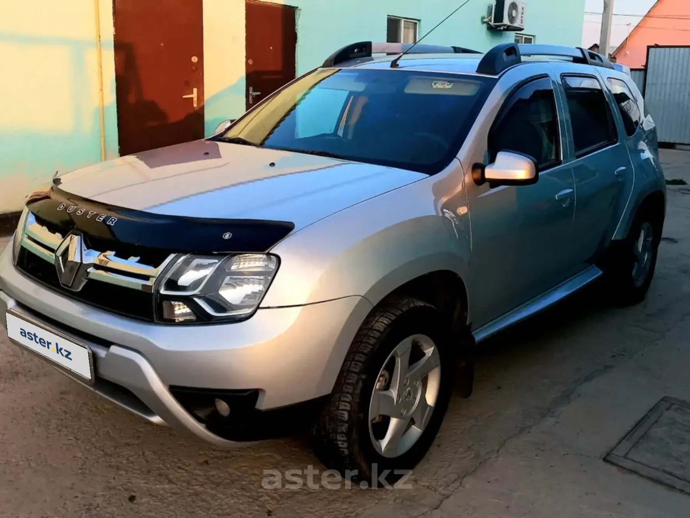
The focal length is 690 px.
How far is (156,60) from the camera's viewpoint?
783cm

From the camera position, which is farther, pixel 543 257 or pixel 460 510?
pixel 543 257

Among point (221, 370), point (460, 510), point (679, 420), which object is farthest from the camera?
point (679, 420)

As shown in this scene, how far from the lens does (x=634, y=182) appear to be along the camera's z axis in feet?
15.0

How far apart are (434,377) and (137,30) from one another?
20.1ft

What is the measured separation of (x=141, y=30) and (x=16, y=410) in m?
5.43

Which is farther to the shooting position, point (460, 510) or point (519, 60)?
point (519, 60)

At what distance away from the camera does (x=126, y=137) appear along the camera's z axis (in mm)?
7698

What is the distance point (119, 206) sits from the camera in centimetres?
255

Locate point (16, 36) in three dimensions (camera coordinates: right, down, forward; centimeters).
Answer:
(-313, -212, 655)

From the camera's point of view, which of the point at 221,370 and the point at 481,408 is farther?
the point at 481,408

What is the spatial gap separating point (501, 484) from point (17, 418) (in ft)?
7.33

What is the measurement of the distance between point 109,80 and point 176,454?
5505mm

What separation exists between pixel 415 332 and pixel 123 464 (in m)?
1.36

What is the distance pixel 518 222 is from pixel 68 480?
2.31 metres

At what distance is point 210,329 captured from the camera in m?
2.27

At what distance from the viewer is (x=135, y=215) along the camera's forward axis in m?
2.45

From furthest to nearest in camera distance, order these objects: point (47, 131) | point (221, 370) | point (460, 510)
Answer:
point (47, 131)
point (460, 510)
point (221, 370)

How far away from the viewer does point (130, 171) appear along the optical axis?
3.04 meters

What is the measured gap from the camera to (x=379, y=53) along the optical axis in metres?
4.54

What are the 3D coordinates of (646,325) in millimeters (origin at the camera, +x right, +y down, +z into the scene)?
(2085, 459, 4802)

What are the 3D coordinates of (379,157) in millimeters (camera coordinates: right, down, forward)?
(158, -471, 3199)

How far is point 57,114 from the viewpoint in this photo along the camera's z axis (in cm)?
703
